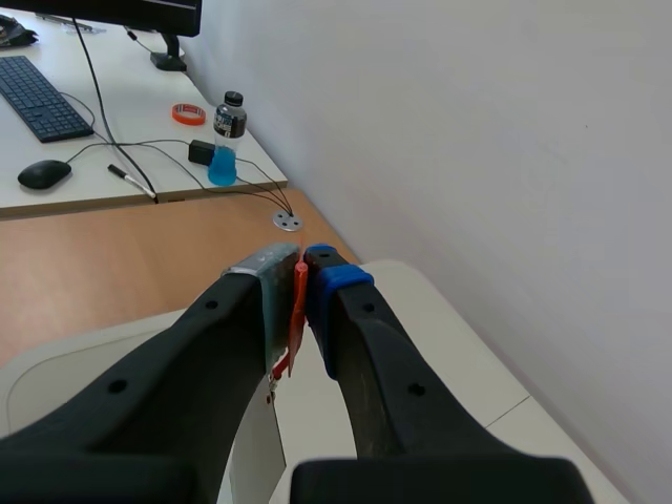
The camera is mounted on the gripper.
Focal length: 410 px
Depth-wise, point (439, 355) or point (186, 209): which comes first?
Point (439, 355), it seems.
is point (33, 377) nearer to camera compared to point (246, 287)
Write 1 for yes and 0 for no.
0
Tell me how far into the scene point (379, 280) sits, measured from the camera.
Point (379, 280) sits about 24.1 in away.
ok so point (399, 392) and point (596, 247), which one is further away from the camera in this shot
Point (596, 247) sits farther back.
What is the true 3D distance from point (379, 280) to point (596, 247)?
Straight line: 12.1 in.
